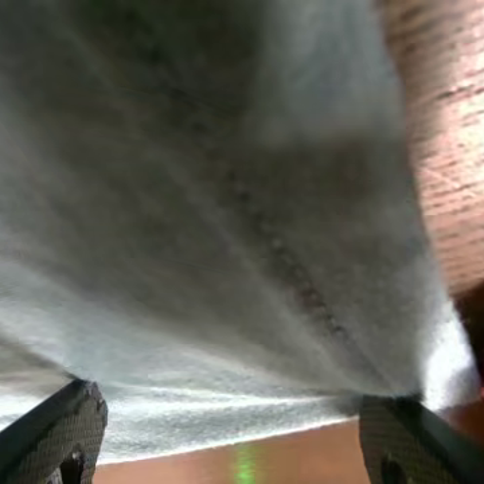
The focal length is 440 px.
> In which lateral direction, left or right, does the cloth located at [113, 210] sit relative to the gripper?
I'd say left.
